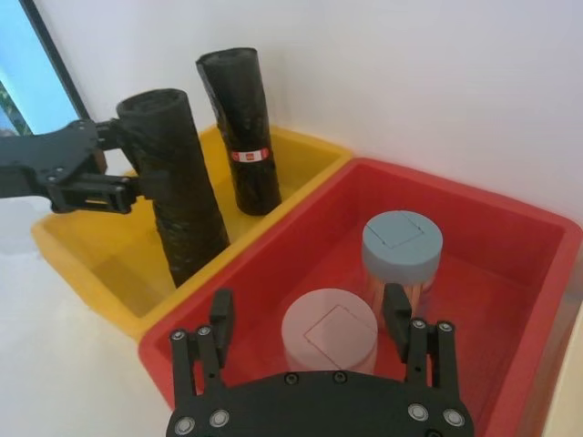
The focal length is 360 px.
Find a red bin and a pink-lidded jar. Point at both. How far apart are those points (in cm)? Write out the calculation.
Red bin: at (511, 273), depth ≈ 27.2 cm
Pink-lidded jar: at (331, 330), depth ≈ 17.8 cm
Gap across the image ≈ 14.9 cm
Depth gap = 27.2 - 17.8 = 9.4 cm
Straight-line distance = √(gap across the image² + depth gap²) = √(14.9² + 9.4²) = 17.6 cm
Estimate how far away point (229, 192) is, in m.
0.405
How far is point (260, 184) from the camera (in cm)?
34.6
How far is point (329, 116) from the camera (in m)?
0.339
